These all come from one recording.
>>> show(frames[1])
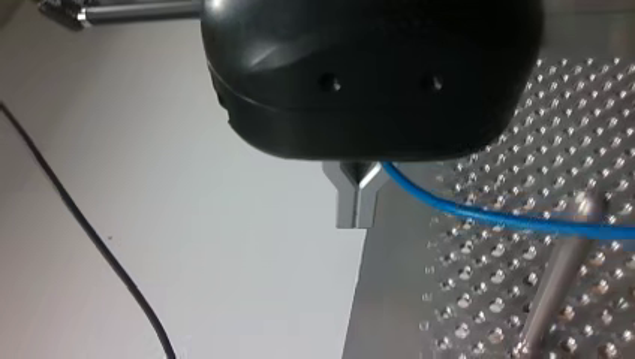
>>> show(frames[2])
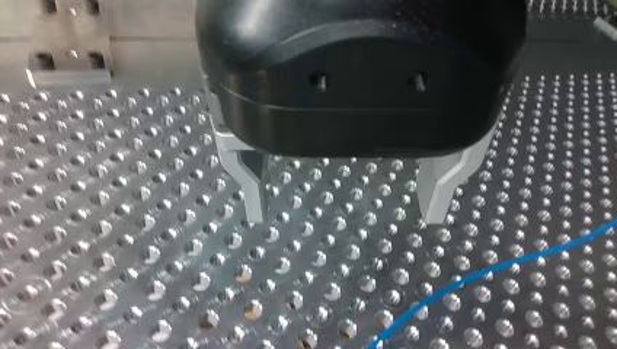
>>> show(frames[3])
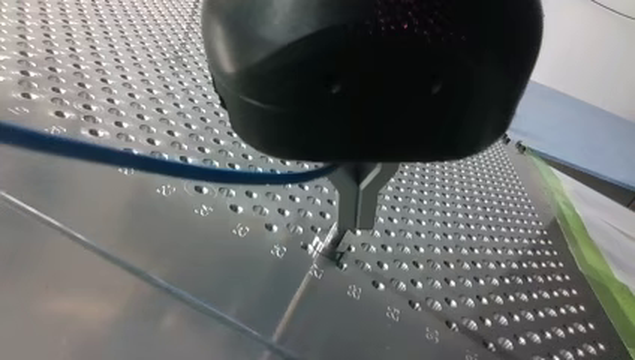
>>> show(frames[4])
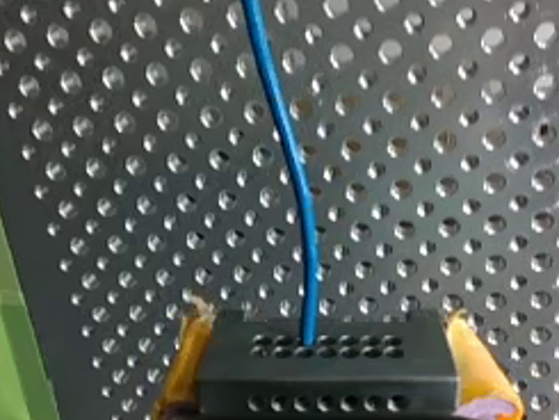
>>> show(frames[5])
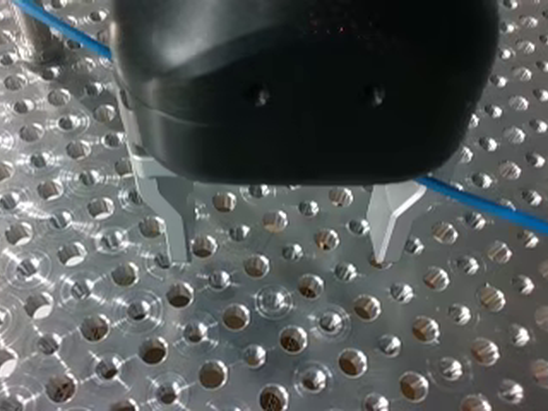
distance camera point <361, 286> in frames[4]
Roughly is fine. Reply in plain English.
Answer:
It's 33 cm away.
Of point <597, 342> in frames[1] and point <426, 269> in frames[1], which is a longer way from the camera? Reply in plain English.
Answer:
It would be point <426, 269> in frames[1].
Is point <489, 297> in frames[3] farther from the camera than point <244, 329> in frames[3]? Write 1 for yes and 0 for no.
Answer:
1
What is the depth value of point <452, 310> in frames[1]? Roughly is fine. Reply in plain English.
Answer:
It's roughly 30 cm from the lens.
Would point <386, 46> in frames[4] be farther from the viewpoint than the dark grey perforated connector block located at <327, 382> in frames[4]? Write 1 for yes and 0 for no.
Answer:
1
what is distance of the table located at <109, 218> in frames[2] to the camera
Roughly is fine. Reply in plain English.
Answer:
Looks like 22 cm.
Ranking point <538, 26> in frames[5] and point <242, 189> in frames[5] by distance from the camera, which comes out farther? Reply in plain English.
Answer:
Farther: point <538, 26> in frames[5]
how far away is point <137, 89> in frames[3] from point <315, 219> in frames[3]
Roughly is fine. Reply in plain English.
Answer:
Somewhere around 15 cm.
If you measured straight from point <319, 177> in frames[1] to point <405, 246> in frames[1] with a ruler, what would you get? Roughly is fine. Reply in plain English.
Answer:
It's about 10 cm.
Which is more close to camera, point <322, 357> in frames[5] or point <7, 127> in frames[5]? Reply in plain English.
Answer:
Point <322, 357> in frames[5] is the nearer one.
